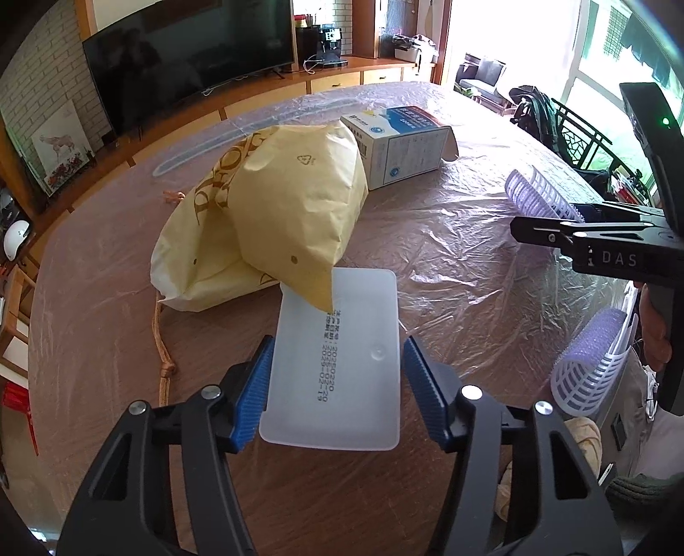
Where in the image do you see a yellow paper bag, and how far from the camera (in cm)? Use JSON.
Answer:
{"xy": [278, 213], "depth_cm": 9.4}

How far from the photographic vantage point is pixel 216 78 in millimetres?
1092

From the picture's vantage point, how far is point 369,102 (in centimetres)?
28.6

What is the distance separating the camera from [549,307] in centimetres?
13.2

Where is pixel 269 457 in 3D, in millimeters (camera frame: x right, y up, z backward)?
(-31, -79, -95)

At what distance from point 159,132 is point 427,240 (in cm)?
146.6

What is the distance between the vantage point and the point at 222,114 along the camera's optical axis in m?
1.128

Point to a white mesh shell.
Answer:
[590, 364]

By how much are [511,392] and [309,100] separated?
0.375 metres

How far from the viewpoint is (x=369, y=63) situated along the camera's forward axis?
1.467 metres

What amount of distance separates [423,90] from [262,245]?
40.9 cm

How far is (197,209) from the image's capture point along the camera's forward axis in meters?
0.114

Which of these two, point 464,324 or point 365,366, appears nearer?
point 365,366

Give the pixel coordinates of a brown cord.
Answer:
[162, 343]

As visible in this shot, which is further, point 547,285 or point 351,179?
point 547,285

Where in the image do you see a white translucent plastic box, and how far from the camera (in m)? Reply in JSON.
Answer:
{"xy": [342, 364], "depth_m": 0.101}

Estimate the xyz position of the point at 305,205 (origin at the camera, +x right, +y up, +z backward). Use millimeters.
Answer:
(-12, 27, -92)

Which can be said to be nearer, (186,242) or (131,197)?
(186,242)

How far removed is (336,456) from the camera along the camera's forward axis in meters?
0.096

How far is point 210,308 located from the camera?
5.31 inches

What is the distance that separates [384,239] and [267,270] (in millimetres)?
80
